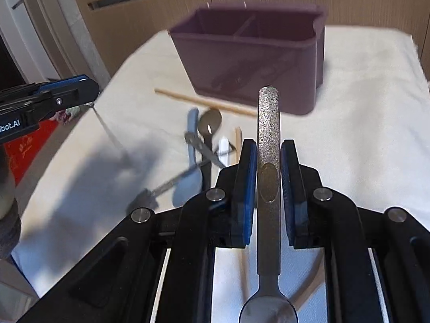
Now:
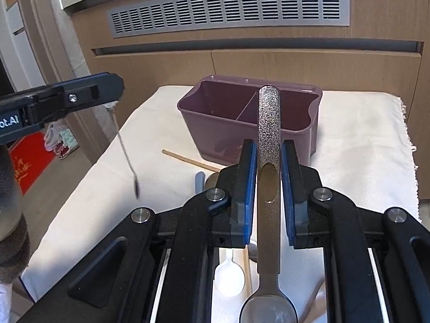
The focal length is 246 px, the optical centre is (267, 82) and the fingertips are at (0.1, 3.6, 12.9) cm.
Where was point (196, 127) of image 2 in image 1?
[192, 63]
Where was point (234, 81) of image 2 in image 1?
[231, 7]
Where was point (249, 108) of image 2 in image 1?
[247, 26]
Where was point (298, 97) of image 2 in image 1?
[302, 17]
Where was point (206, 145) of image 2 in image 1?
[202, 81]
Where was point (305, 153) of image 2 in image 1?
[310, 82]
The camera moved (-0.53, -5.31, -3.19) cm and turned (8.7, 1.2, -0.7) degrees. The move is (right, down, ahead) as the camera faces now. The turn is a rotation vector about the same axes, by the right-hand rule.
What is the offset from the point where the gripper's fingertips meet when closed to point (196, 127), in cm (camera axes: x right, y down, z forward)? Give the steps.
Same point in image 1: (192, 63)
Lens distortion: too large to triangulate
Estimated depth ≈ 32.8 cm
Right of the camera ≈ -9.9 cm
Down from the camera ≈ 6.2 cm
Offset = (right, down, depth) - fingertips = (-9.9, 6.2, 32.8) - (0.1, 3.6, 12.9) = (-10.0, 2.6, 19.9) cm
Between the fingers? no
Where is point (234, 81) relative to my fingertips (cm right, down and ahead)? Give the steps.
Same point in image 1: (231, 7)
Lens distortion: too large to triangulate
Estimated depth ≈ 36.3 cm
Right of the camera = (x - centre x) × depth / focal length = (234 - 267) × 36.3 / 246 = -4.9 cm
Down from the camera = (y - centre y) × depth / focal length = (81 - 82) × 36.3 / 246 = -0.1 cm
Offset = (right, down, depth) - fingertips = (-4.9, -0.1, 36.3) - (0.1, 3.6, 12.9) = (-5.0, -3.7, 23.4) cm
Between the fingers? no
